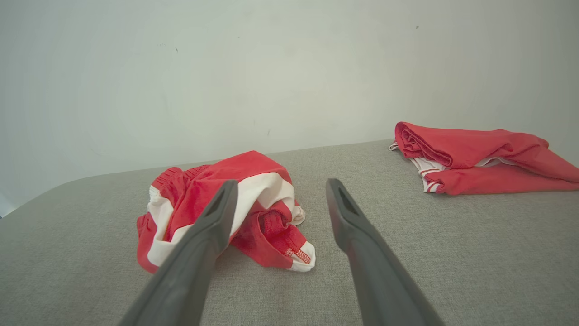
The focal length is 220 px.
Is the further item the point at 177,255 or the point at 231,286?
the point at 231,286

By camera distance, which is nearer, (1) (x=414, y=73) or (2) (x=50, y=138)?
(1) (x=414, y=73)

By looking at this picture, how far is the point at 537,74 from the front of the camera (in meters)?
0.515

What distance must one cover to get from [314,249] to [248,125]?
19.63 inches

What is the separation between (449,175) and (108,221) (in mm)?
470

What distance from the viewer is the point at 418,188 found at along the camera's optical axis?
0.287 m

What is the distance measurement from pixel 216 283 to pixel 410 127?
377 mm

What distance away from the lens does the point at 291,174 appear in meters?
0.363

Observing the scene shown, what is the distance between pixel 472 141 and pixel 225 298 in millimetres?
366

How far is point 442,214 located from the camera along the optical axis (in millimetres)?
244

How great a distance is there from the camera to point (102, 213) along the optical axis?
33.8 centimetres

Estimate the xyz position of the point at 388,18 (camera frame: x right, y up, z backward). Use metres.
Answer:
(0.221, 0.364, -0.491)

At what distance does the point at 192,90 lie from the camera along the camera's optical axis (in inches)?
23.44

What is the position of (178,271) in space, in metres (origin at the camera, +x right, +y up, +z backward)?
(-0.032, -0.026, -0.063)

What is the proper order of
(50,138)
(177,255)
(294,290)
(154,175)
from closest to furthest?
(177,255) < (294,290) < (154,175) < (50,138)

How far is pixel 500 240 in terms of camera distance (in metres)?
0.207

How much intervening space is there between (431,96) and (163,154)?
78.3 cm

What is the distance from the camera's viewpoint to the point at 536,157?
270 millimetres

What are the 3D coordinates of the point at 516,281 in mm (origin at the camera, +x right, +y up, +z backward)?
(187, -85, -173)

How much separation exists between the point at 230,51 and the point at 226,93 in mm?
102

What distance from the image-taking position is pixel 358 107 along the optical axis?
58.8 cm

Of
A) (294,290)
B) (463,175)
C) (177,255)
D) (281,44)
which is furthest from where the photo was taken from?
(281,44)
